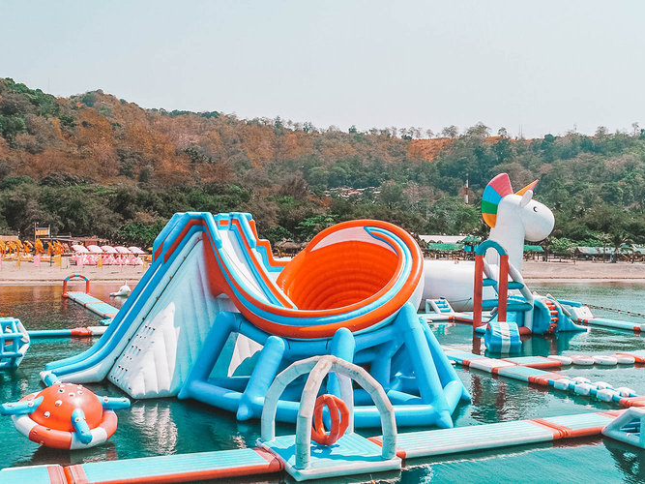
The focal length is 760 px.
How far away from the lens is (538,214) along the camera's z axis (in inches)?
943

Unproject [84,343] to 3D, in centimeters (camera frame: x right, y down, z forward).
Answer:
(-634, 269, 1994)

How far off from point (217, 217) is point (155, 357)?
2988 millimetres

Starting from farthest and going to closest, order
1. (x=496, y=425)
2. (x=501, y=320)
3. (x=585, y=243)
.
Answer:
(x=585, y=243)
(x=501, y=320)
(x=496, y=425)

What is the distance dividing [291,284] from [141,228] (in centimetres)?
6214

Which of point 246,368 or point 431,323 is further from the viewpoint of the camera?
point 431,323

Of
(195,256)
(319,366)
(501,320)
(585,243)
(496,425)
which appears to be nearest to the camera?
(319,366)

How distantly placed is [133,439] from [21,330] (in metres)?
5.81

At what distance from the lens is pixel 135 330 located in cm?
1372

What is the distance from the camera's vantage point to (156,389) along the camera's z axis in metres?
13.1

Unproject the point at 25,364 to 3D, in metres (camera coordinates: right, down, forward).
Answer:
(-6.57, 2.71, 16.50)

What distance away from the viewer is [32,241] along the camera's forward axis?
7273 cm

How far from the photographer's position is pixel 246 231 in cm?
1426

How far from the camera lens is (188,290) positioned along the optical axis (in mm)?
13586

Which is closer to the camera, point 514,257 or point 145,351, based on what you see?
point 145,351

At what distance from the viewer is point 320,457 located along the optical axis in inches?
379

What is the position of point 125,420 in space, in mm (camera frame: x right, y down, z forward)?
(-3121, 2824, 11874)

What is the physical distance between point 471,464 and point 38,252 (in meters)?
48.4

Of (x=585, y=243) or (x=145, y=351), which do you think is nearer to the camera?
(x=145, y=351)

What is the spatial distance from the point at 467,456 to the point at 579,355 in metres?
9.60

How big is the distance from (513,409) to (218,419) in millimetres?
5235

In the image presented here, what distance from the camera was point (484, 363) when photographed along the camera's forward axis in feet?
56.7

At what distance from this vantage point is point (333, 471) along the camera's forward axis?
933 cm
